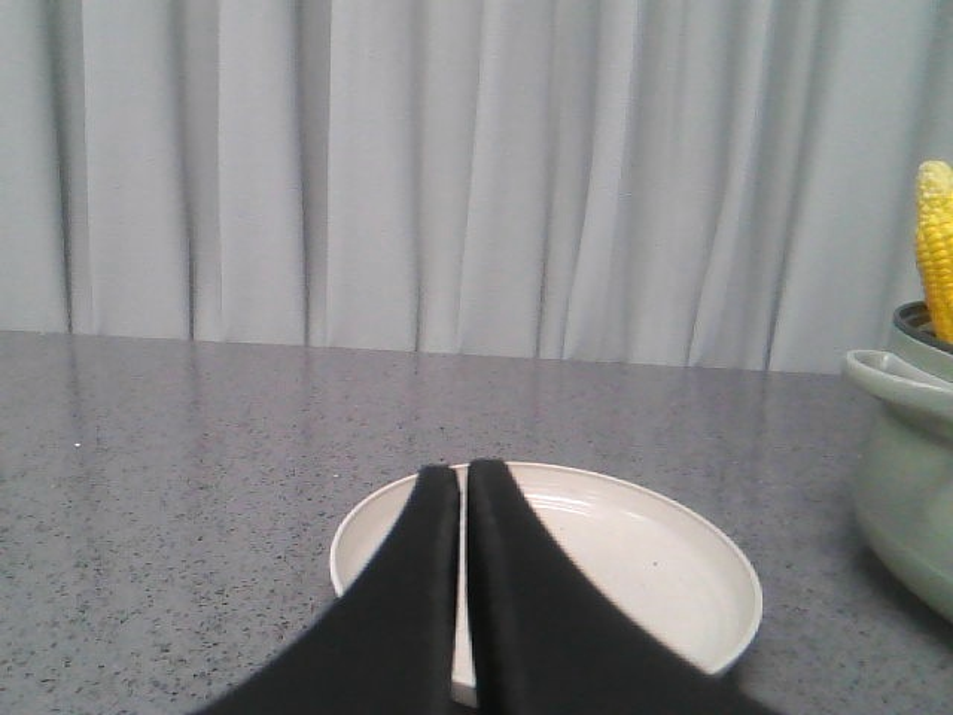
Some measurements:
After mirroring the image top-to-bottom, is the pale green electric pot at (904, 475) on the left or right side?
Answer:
Right.
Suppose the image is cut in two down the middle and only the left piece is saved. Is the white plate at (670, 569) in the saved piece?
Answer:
No.
